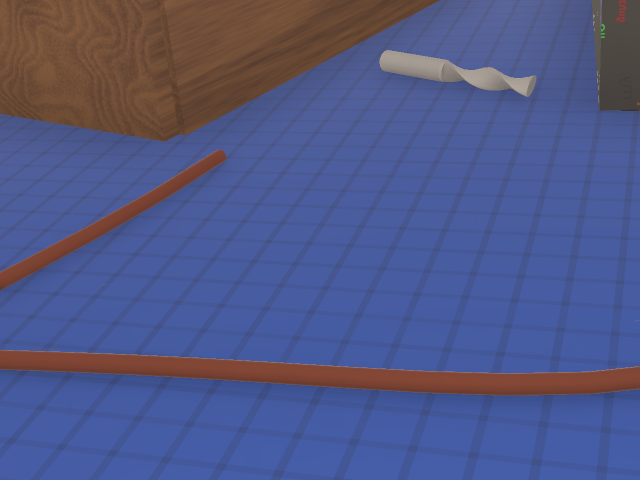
Of the spot at (347, 384) and the spot at (187, 126), the camera is farther from the spot at (187, 126).
Comparing the spot at (416, 62) and the spot at (158, 369), the more distant object is the spot at (416, 62).
From the camera's viewpoint, the closer of the spot at (67, 365) and the spot at (621, 53) is the spot at (67, 365).
From the viewpoint of this photo, the spot at (563, 8) is fifty-three centimetres away.
